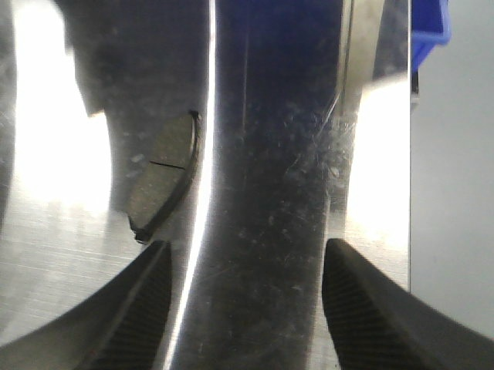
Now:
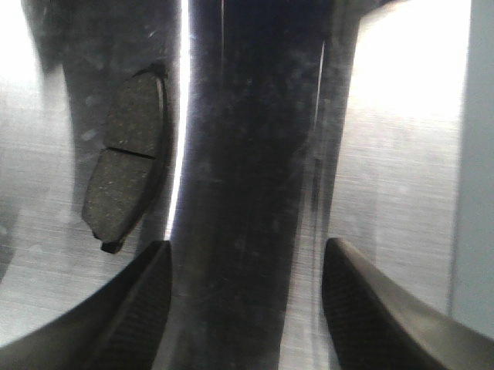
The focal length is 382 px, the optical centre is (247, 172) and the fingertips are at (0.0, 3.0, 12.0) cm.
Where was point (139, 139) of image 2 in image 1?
[175, 155]
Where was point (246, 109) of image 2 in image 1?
[253, 140]
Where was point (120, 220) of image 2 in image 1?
[153, 211]
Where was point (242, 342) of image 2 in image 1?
[241, 313]
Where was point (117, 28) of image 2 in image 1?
[168, 90]
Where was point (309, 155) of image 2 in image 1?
[298, 170]
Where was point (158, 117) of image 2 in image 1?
[190, 143]
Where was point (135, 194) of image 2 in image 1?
[167, 193]
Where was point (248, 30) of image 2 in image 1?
[258, 90]
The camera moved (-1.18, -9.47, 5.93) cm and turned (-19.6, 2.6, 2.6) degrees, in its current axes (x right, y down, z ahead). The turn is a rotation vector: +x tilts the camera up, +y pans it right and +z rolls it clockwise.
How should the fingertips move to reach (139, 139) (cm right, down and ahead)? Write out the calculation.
Same point in image 1: (175, 155)
Lens distortion: small
With the camera's turn undone = (175, 155) rotated by (19.6, -2.6, -2.6) degrees = (146, 20)
Parallax in y = 20 - 139 = -119 px
Pixels from centre = 20 - 172 = -152 px
Depth = (focal length * move down - pixels from centre * move ahead) / parallax = (382 * (-9.47) - (-152) * 5.93) / (-119) = (-3617.54 - (-901.36)) / (-119) = -2716.18 / (-119) = 22.8 cm
Right of the camera = (x - centre x) * depth / focal length = (139 - 247) * 22.8 / 382 = -6.4 cm
Down from the camera = (y - centre y) * depth / focal length = (139 - 172) * 22.8 / 382 = -2.0 cm
From the fingertips = (right, down, depth) - fingertips = (-6.4, -2.0, 22.8) - (0.0, 3.0, 12.0) = (-6.4, -5.0, 10.8) cm
Between the fingers? no
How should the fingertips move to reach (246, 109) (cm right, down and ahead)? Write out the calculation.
Same point in image 1: (253, 140)
Lens distortion: small
With the camera's turn undone = (253, 140) rotated by (19.6, -2.6, -2.6) degrees = (230, -1)
Parallax in y = -1 - 109 = -110 px
Pixels from centre = -1 - 172 = -173 px
Depth = (focal length * move down - pixels from centre * move ahead) / parallax = (382 * (-9.47) - (-173) * 5.93) / (-110) = (-3617.54 - (-1025.89)) / (-110) = -2591.65 / (-110) = 23.6 cm
Right of the camera = (x - centre x) * depth / focal length = (246 - 247) * 23.6 / 382 = -0.1 cm
Down from the camera = (y - centre y) * depth / focal length = (109 - 172) * 23.6 / 382 = -3.9 cm
From the fingertips = (right, down, depth) - fingertips = (-0.1, -3.9, 23.6) - (0.0, 3.0, 12.0) = (-0.1, -6.9, 11.6) cm
Between the fingers? no
